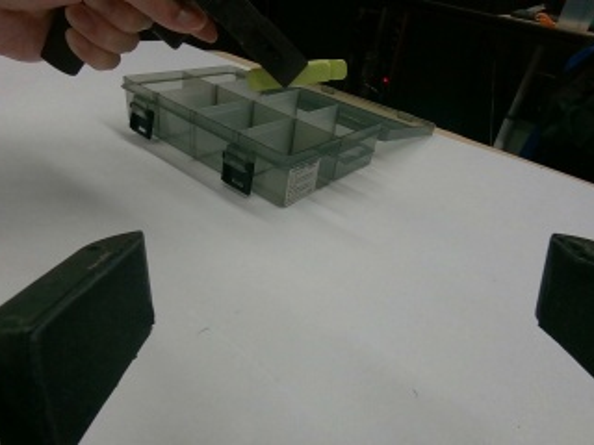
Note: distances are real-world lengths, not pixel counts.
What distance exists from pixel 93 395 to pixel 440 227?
0.27m

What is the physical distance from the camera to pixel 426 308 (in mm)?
218

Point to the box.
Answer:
[264,139]

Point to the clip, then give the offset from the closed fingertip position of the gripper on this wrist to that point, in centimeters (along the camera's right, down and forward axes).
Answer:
(301,71), offset (-0.9, -10.4, 14.7)

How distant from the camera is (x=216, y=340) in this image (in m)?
0.18

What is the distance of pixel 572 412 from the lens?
0.17 metres

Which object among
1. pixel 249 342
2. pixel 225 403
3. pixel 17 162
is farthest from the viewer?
pixel 17 162

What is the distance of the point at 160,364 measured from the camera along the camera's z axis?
0.557 ft

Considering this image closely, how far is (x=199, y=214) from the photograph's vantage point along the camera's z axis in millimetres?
266

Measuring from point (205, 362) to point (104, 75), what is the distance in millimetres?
423

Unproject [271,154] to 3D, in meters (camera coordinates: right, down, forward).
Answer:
(-0.016, -0.045, 0.268)

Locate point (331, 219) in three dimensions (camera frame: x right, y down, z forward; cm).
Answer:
(2.4, -0.2, 28.1)

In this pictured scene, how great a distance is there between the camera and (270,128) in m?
0.31

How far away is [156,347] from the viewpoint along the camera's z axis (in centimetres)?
17.6

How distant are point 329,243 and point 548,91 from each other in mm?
868

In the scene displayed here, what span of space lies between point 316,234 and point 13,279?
6.50 inches

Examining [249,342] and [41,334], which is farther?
[249,342]

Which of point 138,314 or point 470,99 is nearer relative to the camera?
point 138,314

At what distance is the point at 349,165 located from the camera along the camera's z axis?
336 mm
